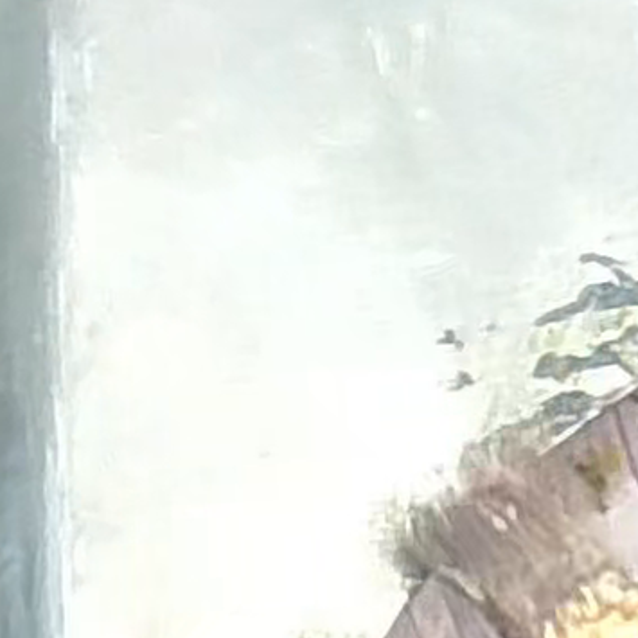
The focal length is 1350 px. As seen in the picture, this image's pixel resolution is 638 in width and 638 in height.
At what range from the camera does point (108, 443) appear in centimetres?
47.9

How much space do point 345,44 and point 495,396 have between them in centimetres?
18.2

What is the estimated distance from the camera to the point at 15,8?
615mm

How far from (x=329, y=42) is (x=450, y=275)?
0.129 m

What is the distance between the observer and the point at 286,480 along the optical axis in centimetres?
48.5

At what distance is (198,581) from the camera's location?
0.458m

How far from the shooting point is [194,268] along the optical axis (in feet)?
1.730

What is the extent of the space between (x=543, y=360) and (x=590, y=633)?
0.368 ft

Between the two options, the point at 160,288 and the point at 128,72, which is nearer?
the point at 160,288

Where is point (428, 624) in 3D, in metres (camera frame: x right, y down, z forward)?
(0.041, 0.113, 0.510)

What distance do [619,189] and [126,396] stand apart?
22.3 centimetres

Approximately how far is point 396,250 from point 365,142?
0.179 feet

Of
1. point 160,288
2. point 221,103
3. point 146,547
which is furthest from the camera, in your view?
point 221,103

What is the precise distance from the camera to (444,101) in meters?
0.585

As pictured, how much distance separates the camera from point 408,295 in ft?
1.759

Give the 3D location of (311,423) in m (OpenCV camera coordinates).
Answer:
(-0.003, 0.038, 0.500)

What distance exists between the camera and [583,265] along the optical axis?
0.543 metres

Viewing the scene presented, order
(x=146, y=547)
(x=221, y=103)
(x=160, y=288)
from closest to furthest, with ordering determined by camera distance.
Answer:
(x=146, y=547) → (x=160, y=288) → (x=221, y=103)

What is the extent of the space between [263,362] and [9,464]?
0.322 ft

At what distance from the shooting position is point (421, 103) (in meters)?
0.583

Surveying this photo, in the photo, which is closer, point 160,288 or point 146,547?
point 146,547

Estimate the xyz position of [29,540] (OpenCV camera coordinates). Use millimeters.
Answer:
(-98, 75, 467)
